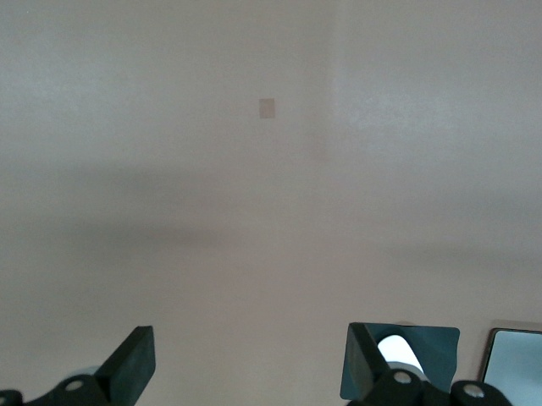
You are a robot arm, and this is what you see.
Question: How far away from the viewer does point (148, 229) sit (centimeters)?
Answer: About 54.6 cm from the camera.

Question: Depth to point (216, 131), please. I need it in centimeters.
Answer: Close to 51.4 cm.

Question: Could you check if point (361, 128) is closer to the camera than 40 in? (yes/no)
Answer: yes

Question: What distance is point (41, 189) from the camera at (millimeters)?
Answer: I'd say 529 mm.

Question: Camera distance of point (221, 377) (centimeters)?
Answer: Point (221, 377) sits about 60.6 cm away.

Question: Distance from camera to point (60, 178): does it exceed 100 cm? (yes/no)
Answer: no

